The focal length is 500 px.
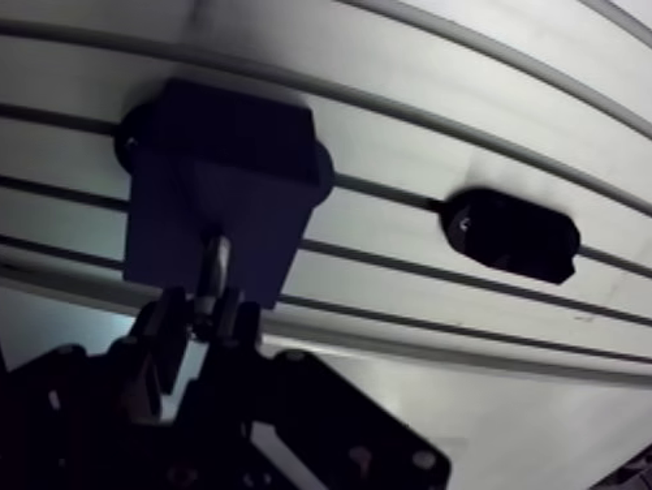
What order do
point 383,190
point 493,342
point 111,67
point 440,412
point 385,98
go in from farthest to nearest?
point 440,412 → point 493,342 → point 383,190 → point 385,98 → point 111,67

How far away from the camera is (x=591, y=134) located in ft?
0.863

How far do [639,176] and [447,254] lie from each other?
0.146m

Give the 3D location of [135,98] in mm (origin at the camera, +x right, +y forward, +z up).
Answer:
(-96, 234, 76)

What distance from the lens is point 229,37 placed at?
0.716 feet

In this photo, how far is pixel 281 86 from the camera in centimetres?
23.9

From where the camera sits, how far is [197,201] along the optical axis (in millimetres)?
196

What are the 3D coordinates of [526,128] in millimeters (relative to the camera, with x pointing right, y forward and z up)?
(113, 259, 65)

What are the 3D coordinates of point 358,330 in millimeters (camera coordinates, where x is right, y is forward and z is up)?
(24, 366, -63)

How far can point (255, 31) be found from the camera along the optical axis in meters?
0.218

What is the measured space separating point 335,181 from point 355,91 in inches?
1.97

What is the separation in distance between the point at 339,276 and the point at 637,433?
0.504m

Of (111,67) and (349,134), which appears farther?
(349,134)

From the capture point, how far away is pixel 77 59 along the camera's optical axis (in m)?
0.216

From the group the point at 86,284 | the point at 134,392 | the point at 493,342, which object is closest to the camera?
the point at 134,392

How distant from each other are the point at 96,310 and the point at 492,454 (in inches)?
17.29

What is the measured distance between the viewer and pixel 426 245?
0.312 m

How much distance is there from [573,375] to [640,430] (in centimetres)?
23.8

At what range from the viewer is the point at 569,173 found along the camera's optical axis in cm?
28.8

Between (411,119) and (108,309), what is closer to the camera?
(411,119)

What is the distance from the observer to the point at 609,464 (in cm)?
58.7

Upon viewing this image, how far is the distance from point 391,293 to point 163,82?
201 millimetres

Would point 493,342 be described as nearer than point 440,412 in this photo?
Yes
